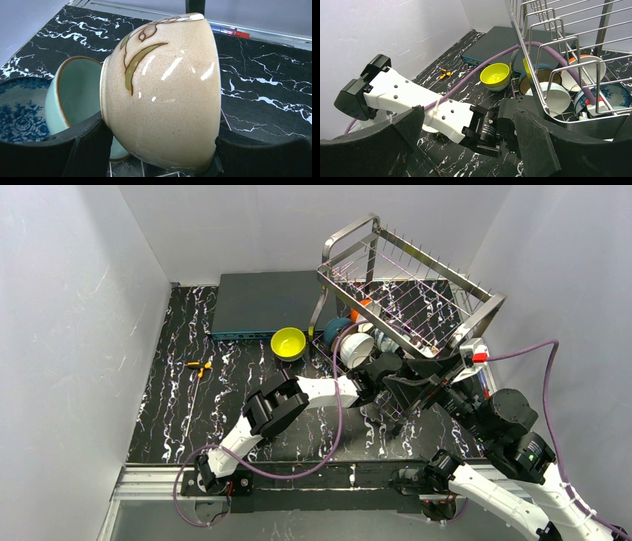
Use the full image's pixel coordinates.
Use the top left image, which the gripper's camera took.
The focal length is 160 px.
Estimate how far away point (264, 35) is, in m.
0.299
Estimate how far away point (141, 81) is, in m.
0.076
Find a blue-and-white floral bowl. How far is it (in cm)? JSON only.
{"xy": [20, 110], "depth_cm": 20.0}
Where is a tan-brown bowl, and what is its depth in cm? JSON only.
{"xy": [165, 92], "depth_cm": 7.4}
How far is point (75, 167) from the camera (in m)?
0.069
